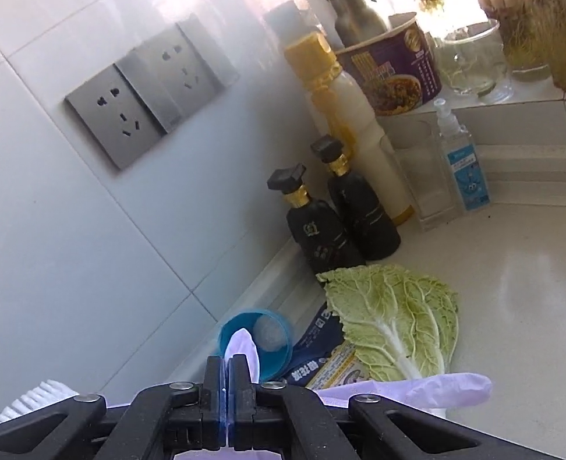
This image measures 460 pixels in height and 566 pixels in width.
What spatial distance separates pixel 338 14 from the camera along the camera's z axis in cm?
49.2

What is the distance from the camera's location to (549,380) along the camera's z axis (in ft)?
0.889

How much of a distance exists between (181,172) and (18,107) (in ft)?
0.543

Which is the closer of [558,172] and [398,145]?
[558,172]

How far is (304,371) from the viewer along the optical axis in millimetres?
380

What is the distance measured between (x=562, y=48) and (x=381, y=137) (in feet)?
0.739

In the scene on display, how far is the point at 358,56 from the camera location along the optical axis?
467 mm

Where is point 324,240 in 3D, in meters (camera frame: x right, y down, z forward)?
(0.042, 0.011, 0.454)

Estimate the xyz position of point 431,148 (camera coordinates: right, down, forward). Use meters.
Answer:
(0.161, -0.089, 0.452)

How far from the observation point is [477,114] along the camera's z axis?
1.401 ft

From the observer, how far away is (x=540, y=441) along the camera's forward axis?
0.240 m

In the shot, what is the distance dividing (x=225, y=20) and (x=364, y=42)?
153 mm

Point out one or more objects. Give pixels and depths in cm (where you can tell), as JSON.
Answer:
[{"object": "purple glove", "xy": [419, 391]}, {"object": "yellow-capped bottle", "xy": [349, 122], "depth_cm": 44.3}, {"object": "cabbage leaf", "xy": [402, 320], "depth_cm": 35.9}, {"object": "blue cup", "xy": [266, 338]}, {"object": "noodle cup", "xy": [393, 70], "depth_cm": 46.9}, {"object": "printed wrapper", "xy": [329, 355], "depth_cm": 38.4}]

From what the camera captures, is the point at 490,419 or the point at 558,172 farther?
the point at 558,172

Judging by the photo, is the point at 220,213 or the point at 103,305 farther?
the point at 220,213

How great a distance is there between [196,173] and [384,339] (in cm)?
23.4

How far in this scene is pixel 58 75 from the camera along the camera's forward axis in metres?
0.332

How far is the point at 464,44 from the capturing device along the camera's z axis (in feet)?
1.399
